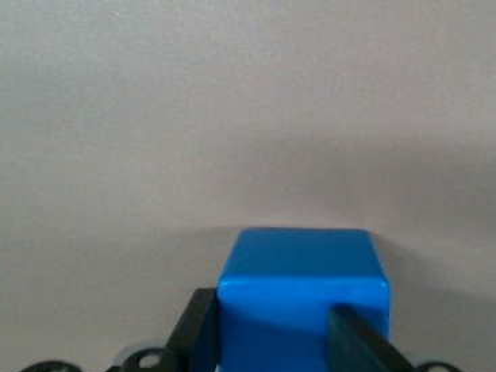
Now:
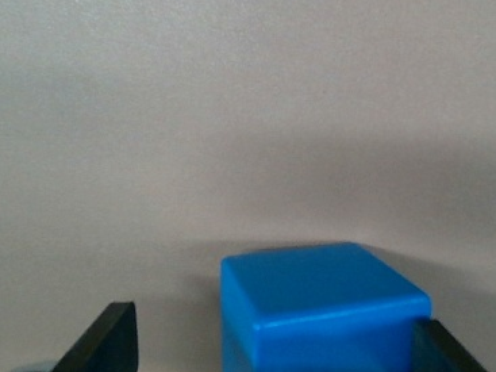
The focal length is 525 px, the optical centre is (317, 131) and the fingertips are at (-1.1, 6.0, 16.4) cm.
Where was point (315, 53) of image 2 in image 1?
[332, 52]
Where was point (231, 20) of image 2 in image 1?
[253, 20]
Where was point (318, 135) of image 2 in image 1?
[333, 129]
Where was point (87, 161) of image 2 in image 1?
[114, 152]
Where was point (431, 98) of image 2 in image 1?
[440, 95]
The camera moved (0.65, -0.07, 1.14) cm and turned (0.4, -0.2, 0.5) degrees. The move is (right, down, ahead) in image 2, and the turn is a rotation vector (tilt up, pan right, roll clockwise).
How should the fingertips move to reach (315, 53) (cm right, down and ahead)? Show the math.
Match in image 1: (332, 52)
Lens distortion: small
Without the rotation = (332, 52) rotated by (-0.4, 0.2, -0.5) degrees = (333, 56)
Parallax in x = 333 − 315 = 18 px
Pixels from centre = 333 − 317 = 16 px
Depth = (focal length × move right − pixels from centre × move ahead) ÷ parallax = (525 × 0.65 − 16 × 1.14) ÷ 18 = (341.25 − 18.24) ÷ 18 = 323.01 ÷ 18 = 17.9 cm
Right of the camera = (x − centre x) × depth ÷ focal length = (315 − 317) × 17.9 ÷ 525 = -0.1 cm
Down from the camera = (y − centre y) × depth ÷ focal length = (53 − 131) × 17.9 ÷ 525 = -2.7 cm
From the fingertips = (right, down, depth) − fingertips = (-0.1, -2.7, 17.9) − (-1.1, 6.0, 16.4) = (1.0, -8.7, 1.5) cm
Between the fingers? no
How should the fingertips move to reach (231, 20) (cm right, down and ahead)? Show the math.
Match in image 1: (253, 20)
Lens distortion: small
Without the rotation = (253, 20) rotated by (-0.4, 0.2, -0.5) degrees = (254, 24)
Parallax in x = 254 − 231 = 23 px
Pixels from centre = 254 − 317 = -63 px
Depth = (focal length × move right − pixels from centre × move ahead) ÷ parallax = (525 × 0.65 − (-63) × 1.14) ÷ 23 = (341.25 − (-71.82)) ÷ 23 = 413.07 ÷ 23 = 18.0 cm
Right of the camera = (x − centre x) × depth ÷ focal length = (231 − 317) × 18.0 ÷ 525 = -2.9 cm
Down from the camera = (y − centre y) × depth ÷ focal length = (20 − 131) × 18.0 ÷ 525 = -3.8 cm
From the fingertips = (right, down, depth) − fingertips = (-2.9, -3.8, 18.0) − (-1.1, 6.0, 16.4) = (-1.8, -9.8, 1.6) cm
Between the fingers? no
